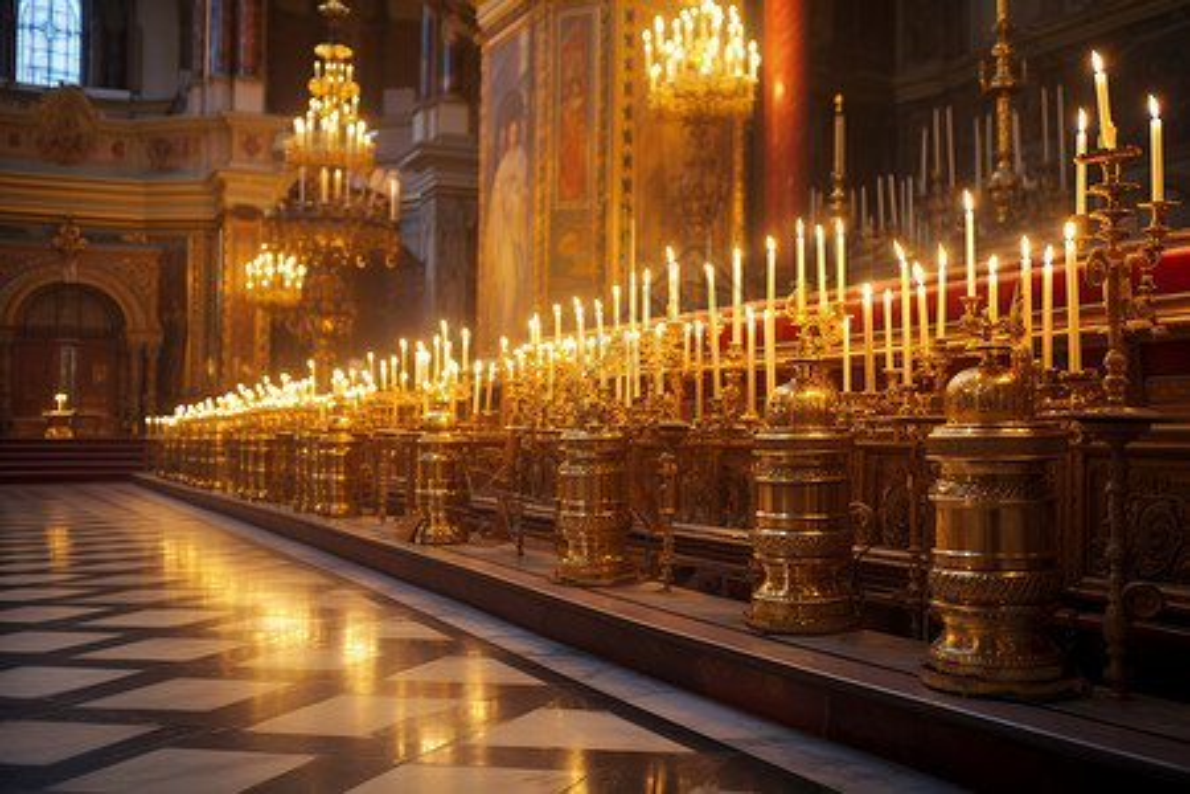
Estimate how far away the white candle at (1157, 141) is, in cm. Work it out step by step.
Edges: (1155, 96), (1157, 202)
Real size ≈ 25.2 cm
Size in pixels = sqrt((1157 - 1155)^2 + (202 - 96)^2) = 106 px
Focal length ≈ 1030 px
Depth = focal length * real size / size in pixels = 1030 * 25.2 / 106 = 244.9 cm
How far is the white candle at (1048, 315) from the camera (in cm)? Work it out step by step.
Edges: (1048, 245), (1047, 370)
Real size ≈ 32.0 cm
Size in pixels = sqrt((1048 - 1047)^2 + (370 - 245)^2) = 125 px
Depth = focal length * real size / size in pixels = 1030 * 32.0 / 125 = 263.7 cm
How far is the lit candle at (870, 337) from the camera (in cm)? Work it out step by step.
Edges: (868, 283), (870, 392)
Real size ≈ 33.8 cm
Size in pixels = sqrt((870 - 868)^2 + (392 - 283)^2) = 109 px
Depth = focal length * real size / size in pixels = 1030 * 33.8 / 109 = 319.4 cm
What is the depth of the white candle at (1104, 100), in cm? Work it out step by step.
Edges: (1099, 51), (1107, 149)
Real size ≈ 22.1 cm
Size in pixels = sqrt((1107 - 1099)^2 + (149 - 51)^2) = 98 px
Depth = focal length * real size / size in pixels = 1030 * 22.1 / 98 = 232.3 cm
